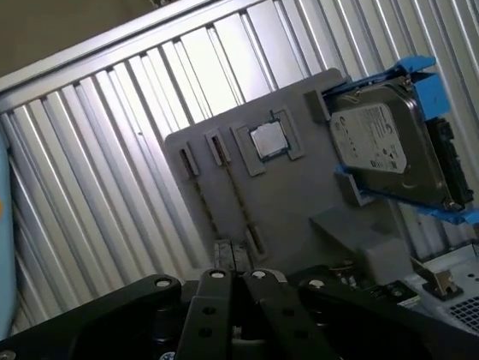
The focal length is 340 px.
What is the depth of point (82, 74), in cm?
36.8
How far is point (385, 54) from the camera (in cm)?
37.3
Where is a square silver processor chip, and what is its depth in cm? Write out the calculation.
Pixel: (269, 137)
Opposite edges: (263, 124), (275, 154)
Size in pixels = sqrt((275 - 263)^2 + (154 - 124)^2) = 32 px
Physical size ≈ 3.4 cm
Depth = focal length * physical size / size in pixels = 340 * 3.4 / 32 = 36.1 cm
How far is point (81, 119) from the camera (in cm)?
37.3
